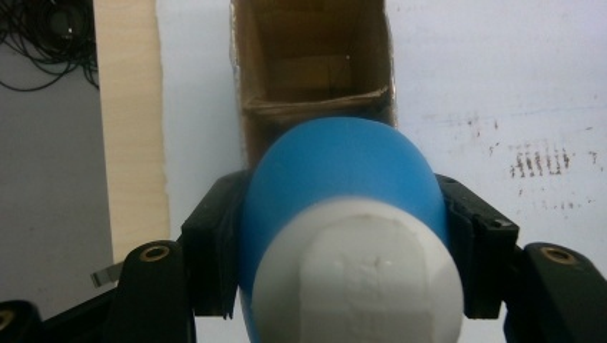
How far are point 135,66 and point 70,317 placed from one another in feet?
1.30

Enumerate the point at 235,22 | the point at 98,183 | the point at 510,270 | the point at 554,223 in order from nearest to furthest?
the point at 510,270 → the point at 235,22 → the point at 554,223 → the point at 98,183

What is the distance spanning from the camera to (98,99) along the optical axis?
983mm

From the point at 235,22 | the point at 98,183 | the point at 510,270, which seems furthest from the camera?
the point at 98,183

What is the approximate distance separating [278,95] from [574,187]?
14.72 inches

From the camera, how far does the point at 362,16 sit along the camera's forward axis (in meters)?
0.26

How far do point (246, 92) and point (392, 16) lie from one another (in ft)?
0.82

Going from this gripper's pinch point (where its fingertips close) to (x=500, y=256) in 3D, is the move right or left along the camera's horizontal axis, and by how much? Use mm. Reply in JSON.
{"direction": "right", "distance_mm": 36}

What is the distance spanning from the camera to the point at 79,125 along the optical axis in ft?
3.23

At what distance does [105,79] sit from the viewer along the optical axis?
387 millimetres

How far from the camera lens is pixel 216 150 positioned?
37.4cm

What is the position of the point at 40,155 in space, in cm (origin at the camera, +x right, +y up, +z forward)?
(-84.2, 5.2, 98.9)

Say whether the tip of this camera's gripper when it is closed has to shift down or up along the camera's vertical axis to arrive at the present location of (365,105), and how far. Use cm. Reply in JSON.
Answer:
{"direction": "up", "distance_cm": 5.5}

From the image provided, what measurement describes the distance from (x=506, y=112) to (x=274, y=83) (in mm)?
281

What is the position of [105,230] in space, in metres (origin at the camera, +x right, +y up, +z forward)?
(-0.629, -0.191, 0.983)

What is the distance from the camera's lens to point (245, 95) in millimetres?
217

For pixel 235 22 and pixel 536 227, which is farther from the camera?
pixel 536 227

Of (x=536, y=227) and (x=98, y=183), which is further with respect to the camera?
(x=98, y=183)

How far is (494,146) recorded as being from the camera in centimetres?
37.1

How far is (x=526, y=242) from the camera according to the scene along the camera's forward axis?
14.60 inches

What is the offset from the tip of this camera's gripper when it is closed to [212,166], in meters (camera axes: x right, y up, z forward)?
(-0.119, 0.012, 0.261)

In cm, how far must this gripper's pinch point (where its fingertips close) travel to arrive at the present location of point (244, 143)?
11.0

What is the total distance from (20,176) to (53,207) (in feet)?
0.48

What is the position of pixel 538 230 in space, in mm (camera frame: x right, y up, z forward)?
(286, -72, 371)

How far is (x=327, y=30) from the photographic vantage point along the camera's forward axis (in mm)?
305

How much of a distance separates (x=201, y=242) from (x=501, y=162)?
0.40m

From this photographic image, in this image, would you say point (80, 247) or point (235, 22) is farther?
point (80, 247)
